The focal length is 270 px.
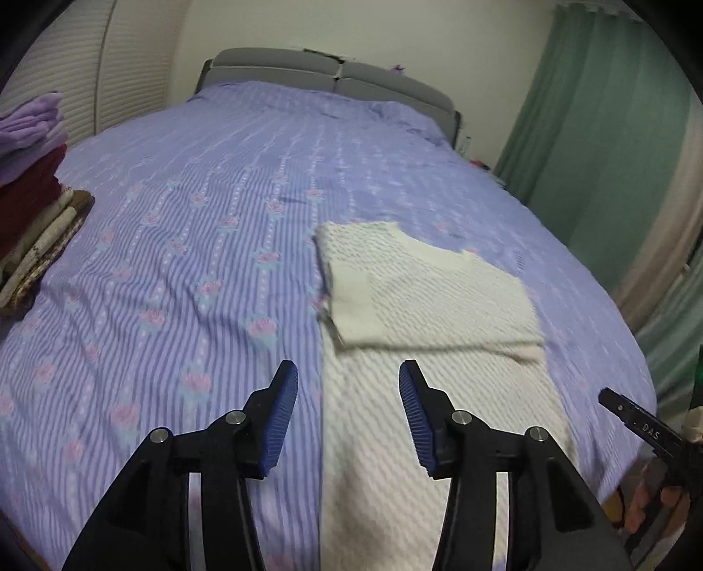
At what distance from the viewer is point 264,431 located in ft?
0.218

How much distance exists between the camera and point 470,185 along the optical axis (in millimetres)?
659

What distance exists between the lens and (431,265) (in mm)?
302

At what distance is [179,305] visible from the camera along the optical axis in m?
0.183

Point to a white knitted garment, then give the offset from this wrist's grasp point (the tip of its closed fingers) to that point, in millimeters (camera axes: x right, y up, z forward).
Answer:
(421, 333), offset (62, 4, 95)

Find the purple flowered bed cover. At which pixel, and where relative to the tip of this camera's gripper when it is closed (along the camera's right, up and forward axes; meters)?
(184, 263), offset (-0.148, 0.066, 0.077)

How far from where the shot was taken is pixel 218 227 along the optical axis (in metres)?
0.249

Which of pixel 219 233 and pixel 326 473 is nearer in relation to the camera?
pixel 326 473

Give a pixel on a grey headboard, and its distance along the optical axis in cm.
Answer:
(333,74), 131.0 cm

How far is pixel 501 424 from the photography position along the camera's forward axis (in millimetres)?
190

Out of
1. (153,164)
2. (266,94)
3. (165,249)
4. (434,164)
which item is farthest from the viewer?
(266,94)

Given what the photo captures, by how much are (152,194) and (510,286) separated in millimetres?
499

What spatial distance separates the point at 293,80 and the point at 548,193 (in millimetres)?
1830

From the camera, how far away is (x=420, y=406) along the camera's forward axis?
81mm

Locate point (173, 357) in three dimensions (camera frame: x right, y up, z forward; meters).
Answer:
(-0.124, -0.042, 0.156)

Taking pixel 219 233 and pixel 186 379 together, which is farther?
pixel 219 233

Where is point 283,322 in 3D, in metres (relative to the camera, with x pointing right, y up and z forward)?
(-0.051, -0.019, 0.200)

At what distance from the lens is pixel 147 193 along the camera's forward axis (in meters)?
0.253

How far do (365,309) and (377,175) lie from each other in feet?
1.095

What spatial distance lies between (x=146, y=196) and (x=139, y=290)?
166 millimetres
